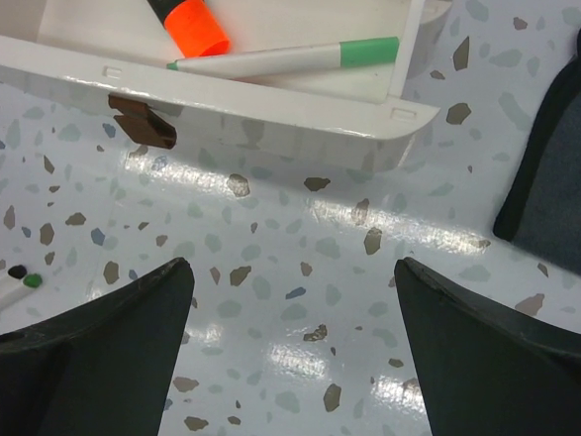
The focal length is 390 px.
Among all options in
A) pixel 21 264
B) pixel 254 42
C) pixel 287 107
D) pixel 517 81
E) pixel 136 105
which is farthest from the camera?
pixel 21 264

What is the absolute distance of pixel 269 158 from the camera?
308mm

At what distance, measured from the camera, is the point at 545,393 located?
0.06 m

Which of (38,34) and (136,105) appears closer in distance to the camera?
(136,105)

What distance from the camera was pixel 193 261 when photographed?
31.3 cm

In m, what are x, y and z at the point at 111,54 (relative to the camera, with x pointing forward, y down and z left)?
(0.240, -0.101, 0.111)

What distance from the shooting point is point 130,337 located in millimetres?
97

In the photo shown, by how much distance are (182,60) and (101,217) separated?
0.590 feet

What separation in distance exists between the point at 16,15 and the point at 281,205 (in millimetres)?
206

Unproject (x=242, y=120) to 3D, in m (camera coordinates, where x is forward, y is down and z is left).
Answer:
(0.164, -0.041, 0.020)

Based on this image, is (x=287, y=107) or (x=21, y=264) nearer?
(x=287, y=107)

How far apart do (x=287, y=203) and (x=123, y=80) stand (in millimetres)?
160

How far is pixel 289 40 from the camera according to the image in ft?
0.72

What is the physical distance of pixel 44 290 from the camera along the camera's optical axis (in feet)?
1.10

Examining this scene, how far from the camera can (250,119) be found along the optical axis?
0.16 m

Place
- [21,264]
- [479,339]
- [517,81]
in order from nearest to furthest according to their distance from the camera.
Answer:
[479,339] → [517,81] → [21,264]

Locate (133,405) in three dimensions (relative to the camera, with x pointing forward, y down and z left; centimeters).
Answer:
(9.8, 4.8, 4.0)

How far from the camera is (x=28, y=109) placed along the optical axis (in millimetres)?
351

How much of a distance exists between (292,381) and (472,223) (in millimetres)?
177

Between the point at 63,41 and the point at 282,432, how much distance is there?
31.0 centimetres

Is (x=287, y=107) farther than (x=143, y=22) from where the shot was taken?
No

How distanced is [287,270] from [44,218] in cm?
22.0

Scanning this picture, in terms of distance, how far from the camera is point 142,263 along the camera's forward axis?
320 millimetres
